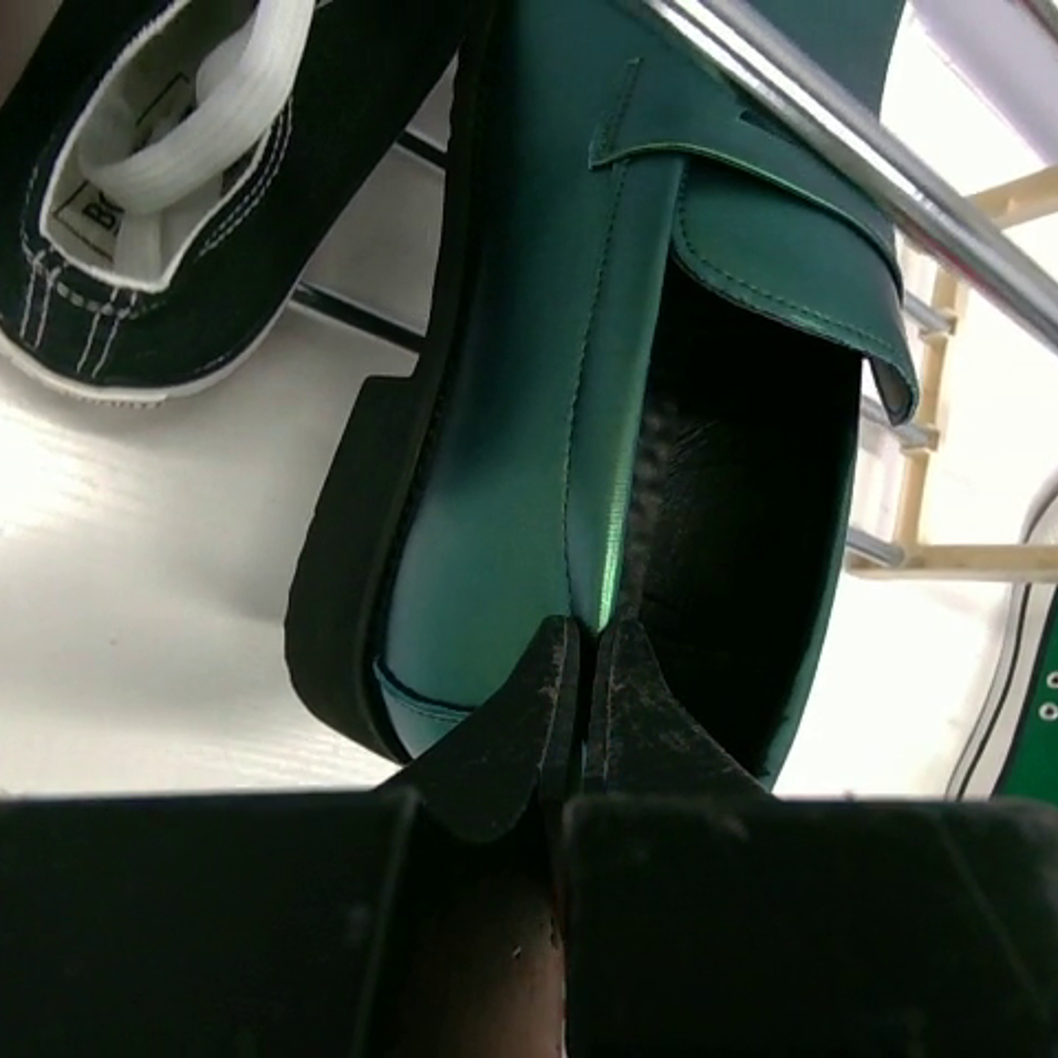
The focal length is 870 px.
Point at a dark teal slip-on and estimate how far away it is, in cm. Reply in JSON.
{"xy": [620, 435], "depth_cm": 13.7}
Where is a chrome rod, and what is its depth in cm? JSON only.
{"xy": [724, 31], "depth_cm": 10.8}
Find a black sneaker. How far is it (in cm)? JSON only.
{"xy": [150, 192], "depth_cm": 16.4}
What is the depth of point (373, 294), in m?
0.273
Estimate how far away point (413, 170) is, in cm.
28.1
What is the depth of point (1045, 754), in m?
0.427
